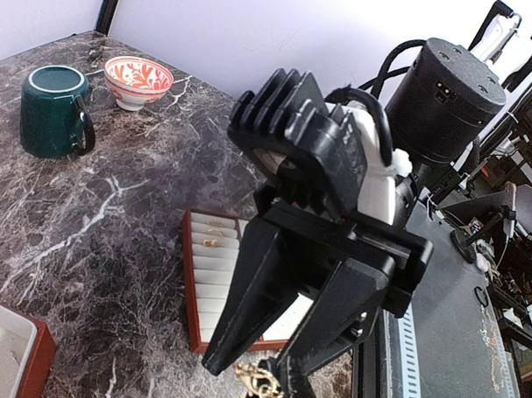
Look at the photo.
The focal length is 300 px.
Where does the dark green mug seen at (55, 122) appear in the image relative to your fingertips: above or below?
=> above
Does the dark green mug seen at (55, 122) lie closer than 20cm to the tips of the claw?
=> nope
